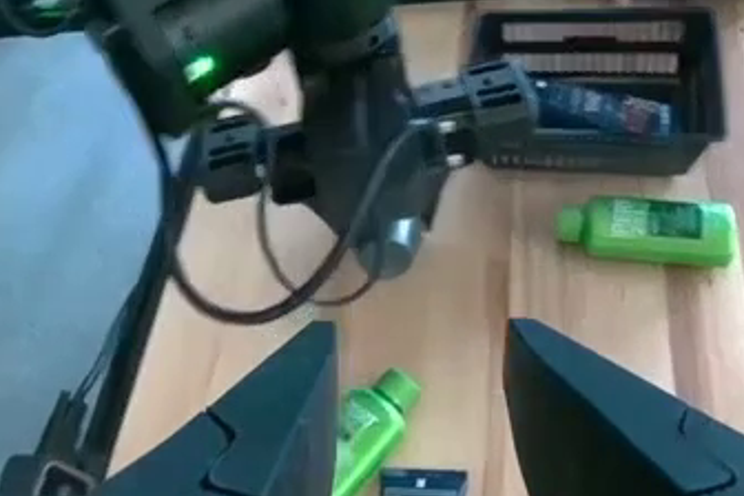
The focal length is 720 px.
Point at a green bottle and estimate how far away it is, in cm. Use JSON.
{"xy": [683, 233], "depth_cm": 40.1}
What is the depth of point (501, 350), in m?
0.408
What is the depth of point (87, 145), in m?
1.792
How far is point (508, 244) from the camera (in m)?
0.447
